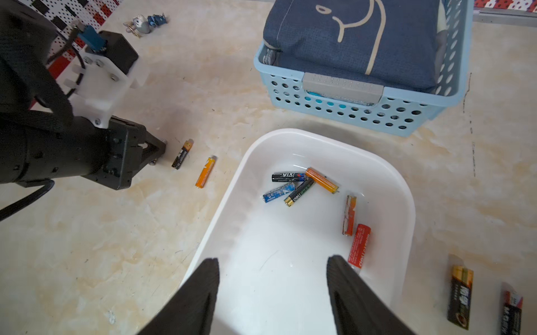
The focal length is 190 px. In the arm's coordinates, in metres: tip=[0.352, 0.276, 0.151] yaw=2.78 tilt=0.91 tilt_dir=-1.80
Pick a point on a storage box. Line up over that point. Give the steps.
Storage box: at (290, 132)
Where the gripper would land: (291, 264)
Offset right in the picture ≈ 0.009 m
Offset up in the picture ≈ 0.124 m
Picture right, in the arm's axes = (cos(yaw), sin(yaw)) = (cos(2.78), sin(2.78)) = (-0.935, 0.354)
Picture up, in the arm's axes = (-sin(yaw), cos(yaw)) = (-0.354, -0.935)
Move = offset right × picture right + offset up × picture up = 0.009 × (-0.935, 0.354) + 0.124 × (-0.354, -0.935) = (-0.052, -0.113) m
Target = tip + move = (0.352, 0.276) + (-0.052, -0.113) = (0.300, 0.163) m
Length of the move = √((-0.052)² + (-0.113)²) = 0.124 m
Lined up before moving (within 0.02 m)? 0.124 ≥ 0.02, so no
